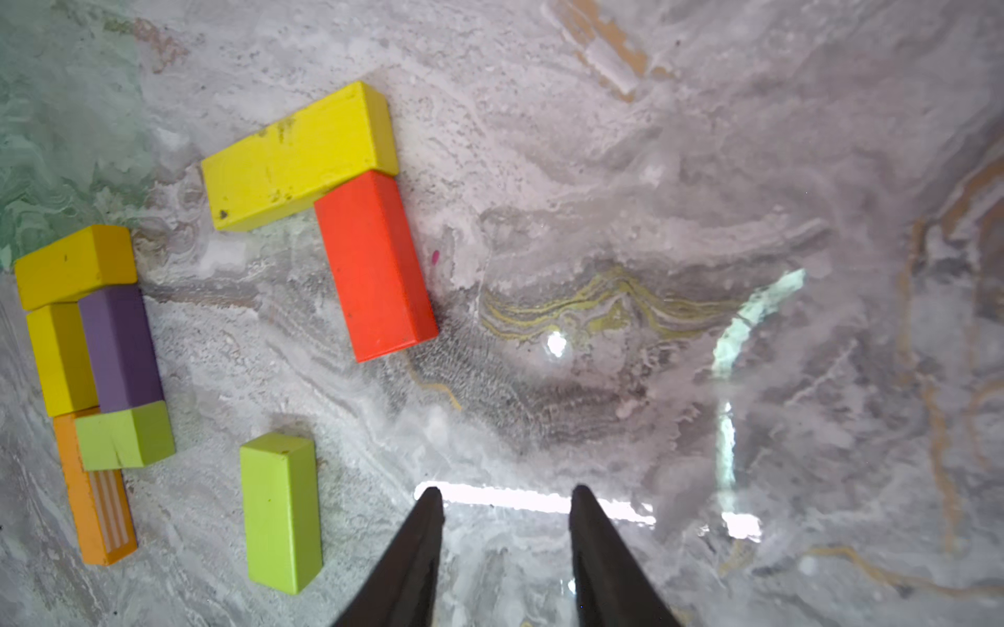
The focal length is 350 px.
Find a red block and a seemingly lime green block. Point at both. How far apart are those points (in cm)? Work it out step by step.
Red block: pixel (361, 214), depth ≈ 12.5 cm
Seemingly lime green block: pixel (277, 458), depth ≈ 15.0 cm
Gap across the image ≈ 10.2 cm
Depth gap = 15.0 − 12.5 = 2.5 cm
Distance = √(gap across the image² + depth gap²) = √(10.2² + 2.5²) = 10.5 cm
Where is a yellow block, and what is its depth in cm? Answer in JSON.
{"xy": [284, 166], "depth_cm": 13.6}
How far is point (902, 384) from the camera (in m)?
0.09
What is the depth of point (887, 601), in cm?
9.7
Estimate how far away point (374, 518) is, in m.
0.15
